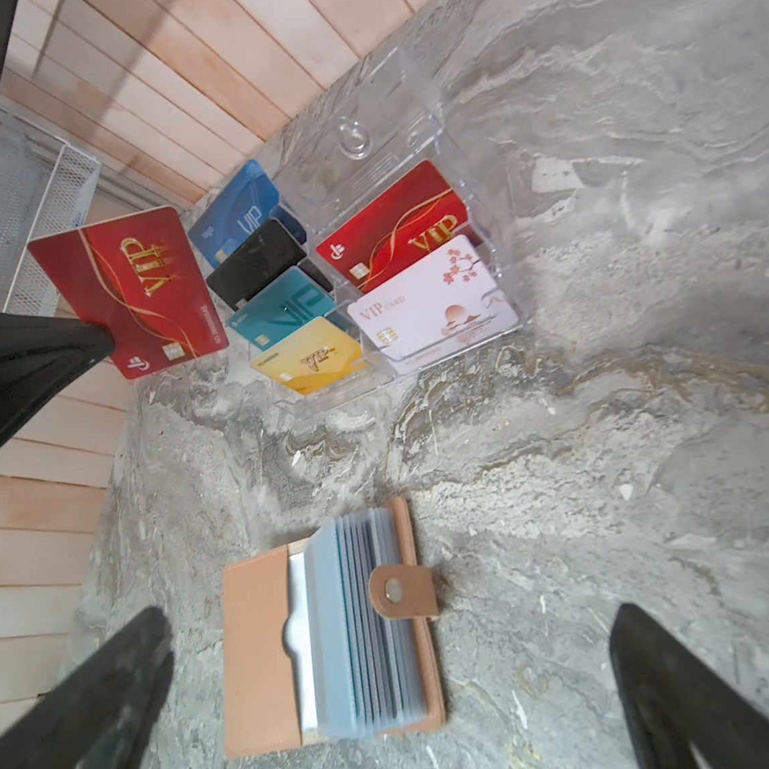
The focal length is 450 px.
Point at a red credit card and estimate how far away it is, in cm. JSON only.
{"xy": [119, 265], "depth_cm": 18.7}
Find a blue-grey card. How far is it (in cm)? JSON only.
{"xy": [294, 299], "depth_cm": 29.9}
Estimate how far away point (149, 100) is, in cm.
60.6
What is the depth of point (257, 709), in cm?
27.6
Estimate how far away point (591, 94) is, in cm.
24.9
